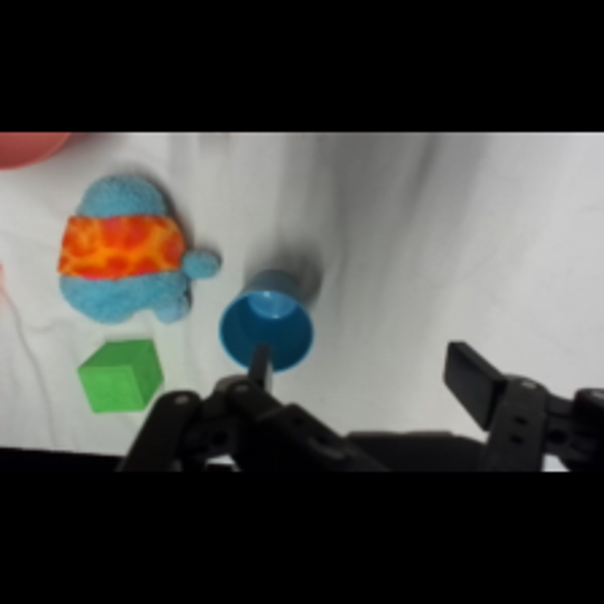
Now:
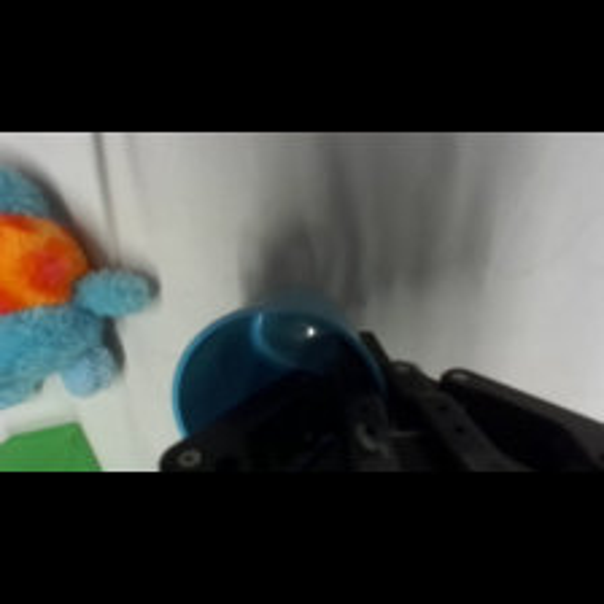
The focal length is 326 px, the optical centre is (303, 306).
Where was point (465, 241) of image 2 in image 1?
[408, 263]
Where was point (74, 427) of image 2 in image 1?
[150, 342]
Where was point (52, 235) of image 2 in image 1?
[174, 229]
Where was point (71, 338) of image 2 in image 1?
[177, 289]
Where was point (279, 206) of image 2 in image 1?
[303, 226]
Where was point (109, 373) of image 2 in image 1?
[185, 311]
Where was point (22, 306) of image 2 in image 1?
[159, 270]
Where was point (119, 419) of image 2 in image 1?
[180, 340]
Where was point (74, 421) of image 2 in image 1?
[150, 338]
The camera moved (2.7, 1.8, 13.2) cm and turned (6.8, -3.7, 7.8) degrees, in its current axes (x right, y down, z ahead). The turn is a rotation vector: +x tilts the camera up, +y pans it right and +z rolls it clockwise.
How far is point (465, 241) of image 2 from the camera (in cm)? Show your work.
Same point in image 1: (408, 263)
Lens distortion: small
Corrected for the turn = (408, 263) rotated by (-6.8, 3.7, -7.8) degrees = (426, 286)
Disparity in y = 286 - 241 = 45 px
Pixels from centre = 286 - 306 = -20 px
Depth = (focal length × move down - pixels from centre × move ahead) / disparity = (326 × 1.8 - (-20) × 13.2) / 45 = (586.8 - (-264)) / 45 = 850.8 / 45 = 18.9 cm
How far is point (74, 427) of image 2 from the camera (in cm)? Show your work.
Same point in image 1: (150, 342)
Lens distortion: small
Corrected for the turn = (150, 342) rotated by (-6.8, 3.7, -7.8) degrees = (180, 399)
Disparity in x = 180 - 74 = 106 px
Pixels from centre = 180 - 303 = -123 px
Depth = (focal length × move right - pixels from centre × move ahead) / disparity = (326 × 2.7 - (-123) × 13.2) / 106 = (880.2 - (-1623.6)) / 106 = 2503.8 / 106 = 23.6 cm
